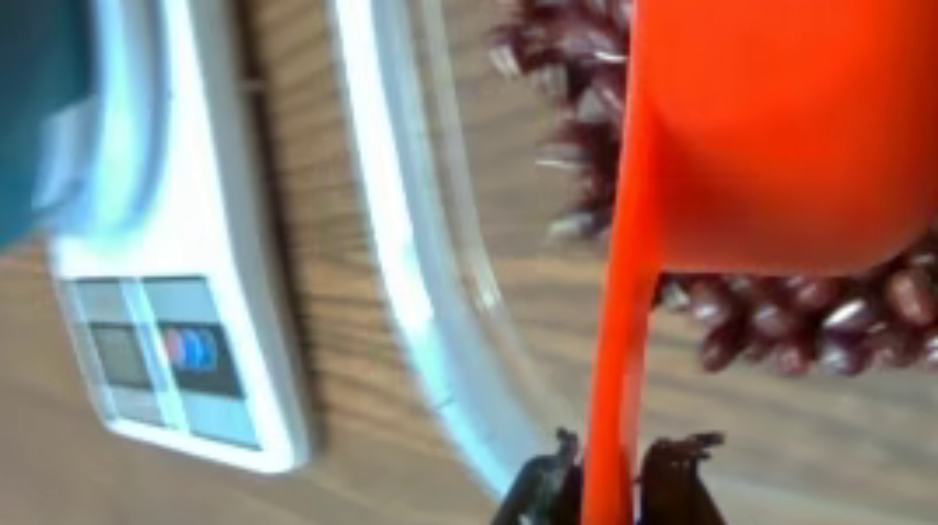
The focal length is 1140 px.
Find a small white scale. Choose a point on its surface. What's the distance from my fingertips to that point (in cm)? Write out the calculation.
Where the fingertips would meet: at (635, 521), depth ≈ 9.5 cm
Small white scale: at (152, 176), depth ≈ 34.2 cm
Ahead = object depth − fingertip depth = 34.2 − 9.5 = 24.7 cm
Right of the fingertips ≈ -14.6 cm
Down from the fingertips ≈ -1.3 cm
Distance = √(ahead² + right² + down²) = √(24.7² + (-14.6)² + (-1.3)²) = 28.7 cm
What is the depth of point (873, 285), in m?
0.147
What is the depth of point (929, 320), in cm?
14.2
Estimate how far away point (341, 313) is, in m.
0.318
